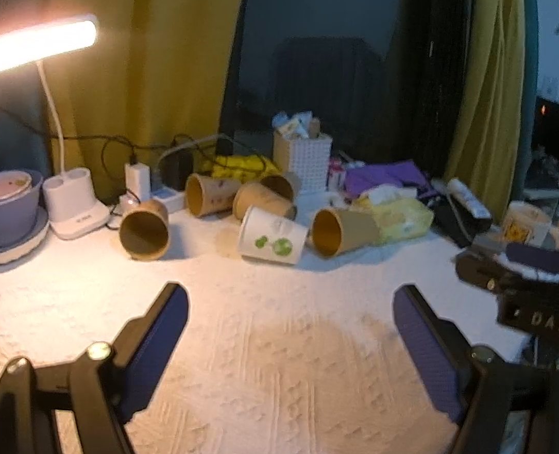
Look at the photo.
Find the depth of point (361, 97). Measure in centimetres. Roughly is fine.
99

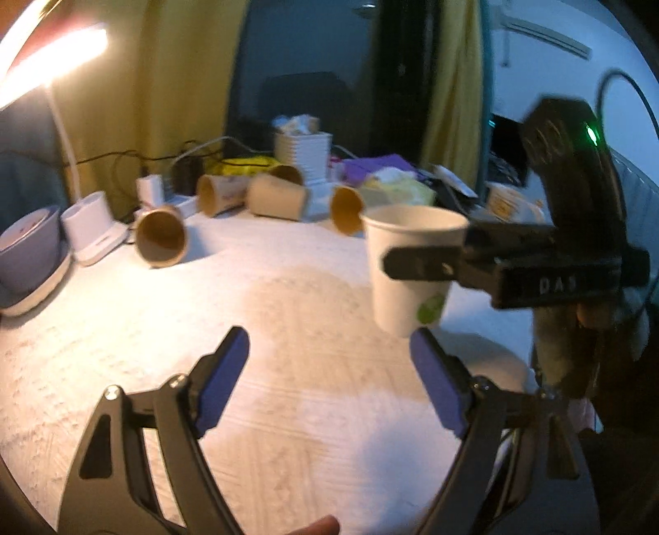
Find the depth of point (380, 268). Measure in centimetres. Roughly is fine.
15

